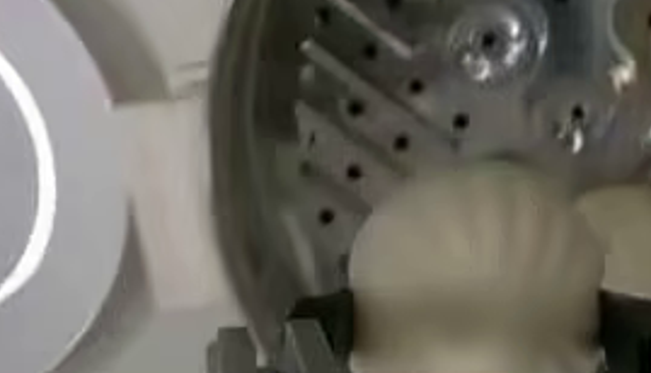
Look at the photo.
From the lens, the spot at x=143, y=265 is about 0.51 metres away.
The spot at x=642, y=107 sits 0.33 metres from the camera.
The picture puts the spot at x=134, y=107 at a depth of 0.48 metres.
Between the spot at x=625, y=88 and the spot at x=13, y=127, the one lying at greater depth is the spot at x=13, y=127.
